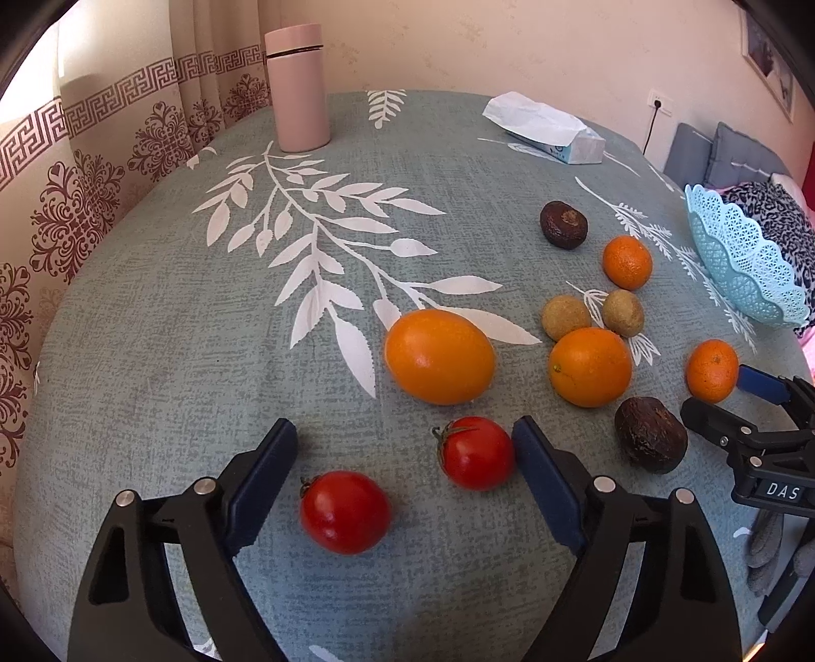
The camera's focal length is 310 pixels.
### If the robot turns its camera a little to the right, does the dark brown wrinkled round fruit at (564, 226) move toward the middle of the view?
yes

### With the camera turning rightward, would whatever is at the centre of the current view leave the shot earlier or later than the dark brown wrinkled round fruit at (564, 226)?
earlier

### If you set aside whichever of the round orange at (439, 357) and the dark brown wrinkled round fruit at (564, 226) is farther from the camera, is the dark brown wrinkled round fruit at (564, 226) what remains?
no

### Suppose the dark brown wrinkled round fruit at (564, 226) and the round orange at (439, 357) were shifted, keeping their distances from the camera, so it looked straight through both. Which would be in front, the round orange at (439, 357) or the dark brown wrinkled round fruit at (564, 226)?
the round orange

